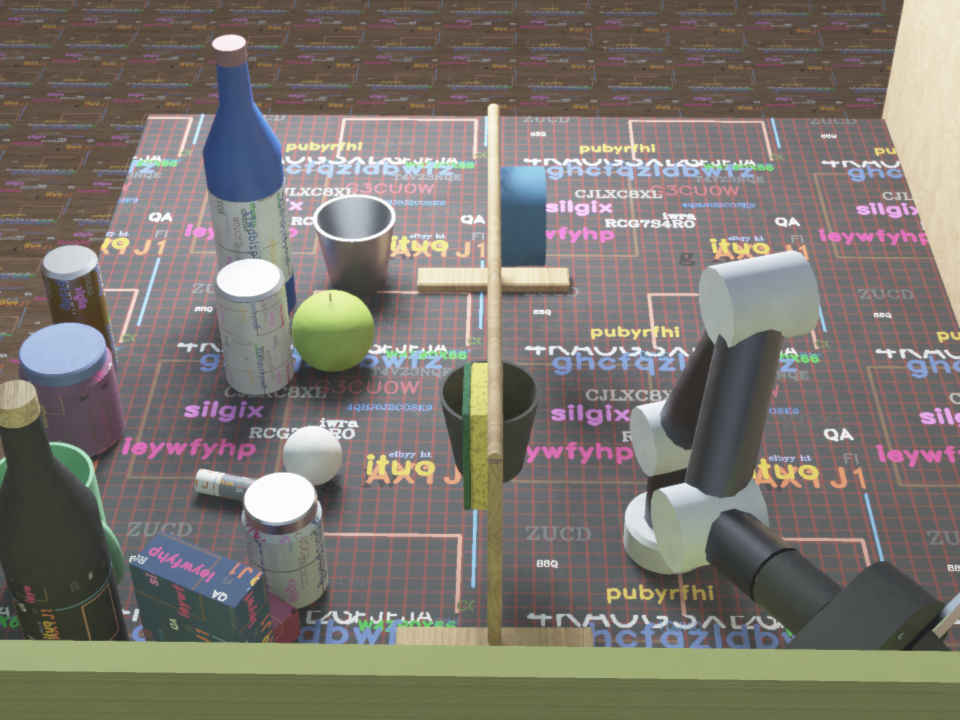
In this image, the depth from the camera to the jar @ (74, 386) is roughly 1.36m.
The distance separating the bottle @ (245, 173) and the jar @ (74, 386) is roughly 0.26m.
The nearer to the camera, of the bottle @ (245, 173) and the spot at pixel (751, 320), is the spot at pixel (751, 320).
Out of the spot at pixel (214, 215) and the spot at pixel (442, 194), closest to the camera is the spot at pixel (214, 215).
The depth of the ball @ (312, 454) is 1.35m.
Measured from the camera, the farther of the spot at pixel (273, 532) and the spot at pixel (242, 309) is the spot at pixel (242, 309).
